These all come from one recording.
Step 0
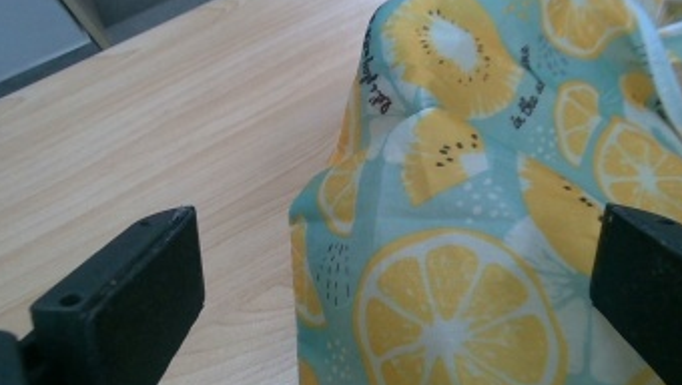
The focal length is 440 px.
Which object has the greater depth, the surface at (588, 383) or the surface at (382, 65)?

The surface at (382, 65)

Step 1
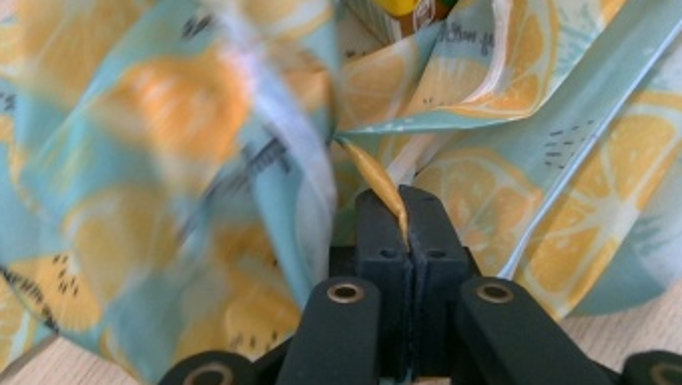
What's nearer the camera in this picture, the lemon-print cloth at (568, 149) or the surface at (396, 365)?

The surface at (396, 365)

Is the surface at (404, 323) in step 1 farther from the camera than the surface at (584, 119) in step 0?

No

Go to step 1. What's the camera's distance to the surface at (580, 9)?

11.8 cm

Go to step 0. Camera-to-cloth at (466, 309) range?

9.6 cm

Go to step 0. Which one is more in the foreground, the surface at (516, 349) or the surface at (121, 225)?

The surface at (516, 349)

